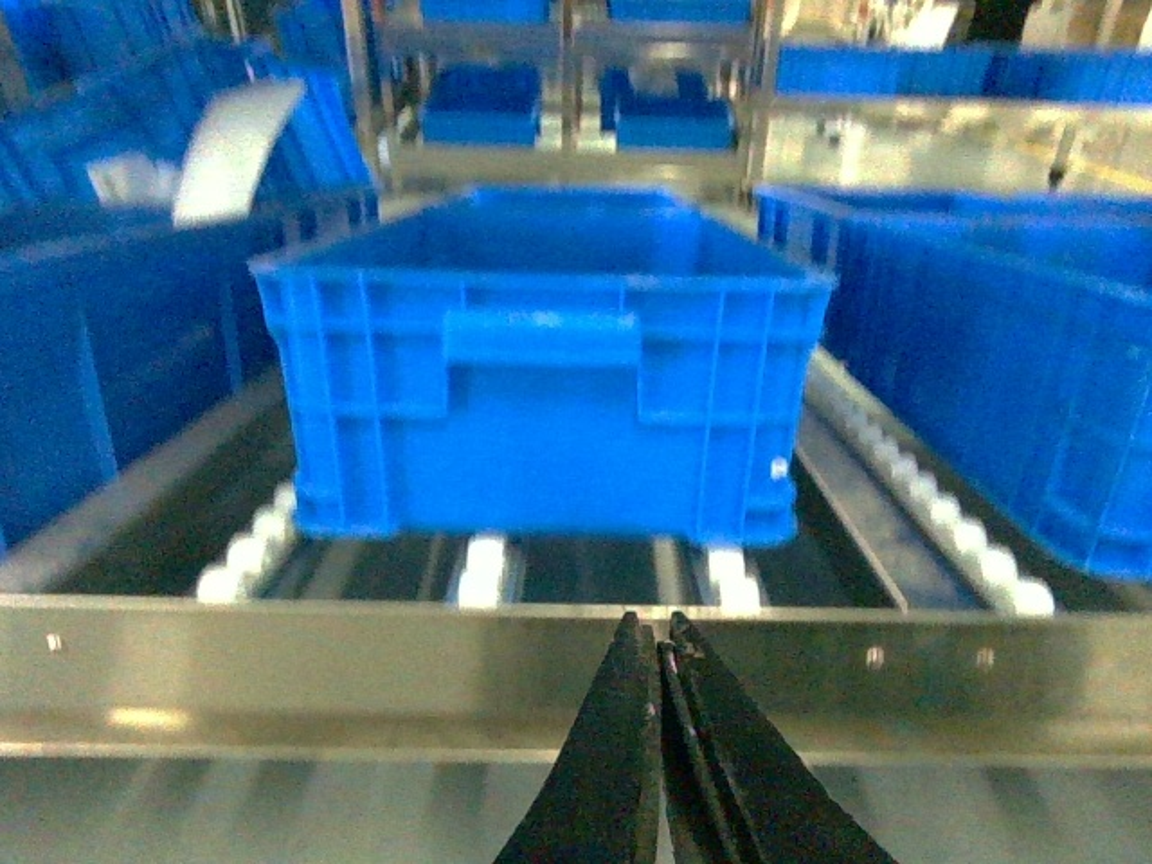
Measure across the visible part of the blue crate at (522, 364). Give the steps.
Real span ~ 29.0 cm
Opposite edges: (281, 359), (803, 371)
Span in the image = sqrt((803 - 281)**2 + (371 - 359)**2) = 522 px
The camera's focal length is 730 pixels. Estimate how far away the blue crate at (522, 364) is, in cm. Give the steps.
Distance = focal length * real span / span in the image = 730 * 29.0 / 522 = 40.6 cm
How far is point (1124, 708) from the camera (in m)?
0.383
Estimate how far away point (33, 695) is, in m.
0.374
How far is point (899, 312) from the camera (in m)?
0.664
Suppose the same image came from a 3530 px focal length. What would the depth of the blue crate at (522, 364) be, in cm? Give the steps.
Distance = focal length * real span / span in the image = 3530 * 29.0 / 522 = 196.1 cm
